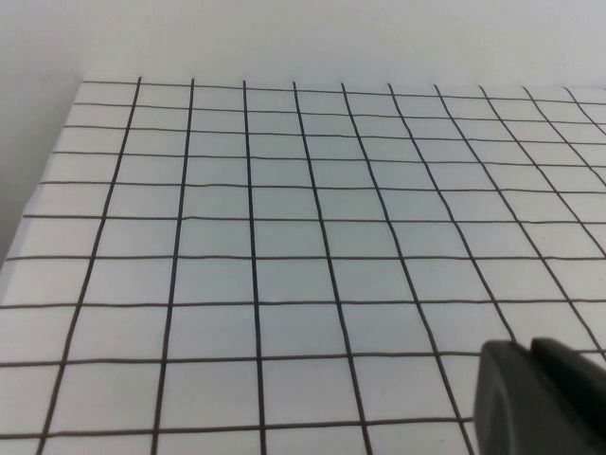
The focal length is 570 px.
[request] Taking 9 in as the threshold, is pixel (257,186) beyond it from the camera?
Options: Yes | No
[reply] Yes
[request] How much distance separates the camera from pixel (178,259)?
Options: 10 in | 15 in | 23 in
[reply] 10 in
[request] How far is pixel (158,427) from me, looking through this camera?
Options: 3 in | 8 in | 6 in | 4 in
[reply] 8 in
